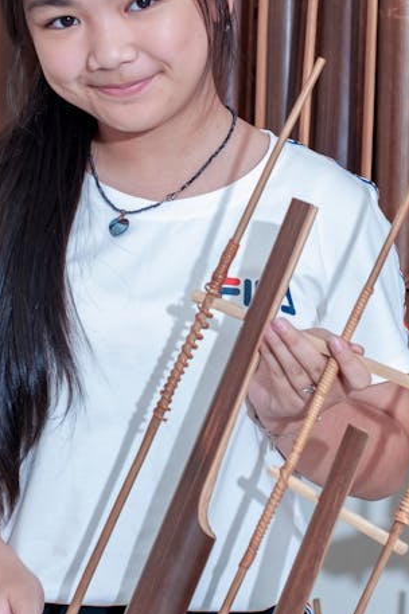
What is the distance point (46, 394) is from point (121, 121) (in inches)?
9.5

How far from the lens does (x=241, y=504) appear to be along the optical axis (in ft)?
4.42

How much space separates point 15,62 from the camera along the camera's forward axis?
1470mm

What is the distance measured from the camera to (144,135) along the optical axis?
1.39 meters

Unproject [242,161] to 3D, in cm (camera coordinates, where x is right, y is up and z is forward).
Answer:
(3, 13, 139)

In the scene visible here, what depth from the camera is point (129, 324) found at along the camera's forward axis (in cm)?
136

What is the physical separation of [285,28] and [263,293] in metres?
0.87

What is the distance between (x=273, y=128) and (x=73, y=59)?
0.70 meters

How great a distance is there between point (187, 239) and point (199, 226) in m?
0.02

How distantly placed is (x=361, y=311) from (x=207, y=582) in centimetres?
29

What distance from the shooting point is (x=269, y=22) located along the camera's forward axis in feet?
6.52

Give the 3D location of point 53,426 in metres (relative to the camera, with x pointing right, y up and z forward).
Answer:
(-0.13, -0.10, 1.38)

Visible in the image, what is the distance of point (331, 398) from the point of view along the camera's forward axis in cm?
131

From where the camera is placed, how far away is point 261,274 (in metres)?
1.28

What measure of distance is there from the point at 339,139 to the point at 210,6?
61 centimetres

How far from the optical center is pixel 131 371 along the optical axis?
1359 mm

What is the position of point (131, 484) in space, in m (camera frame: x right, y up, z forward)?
(-0.06, -0.13, 1.22)

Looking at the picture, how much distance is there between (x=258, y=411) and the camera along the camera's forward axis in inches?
51.6
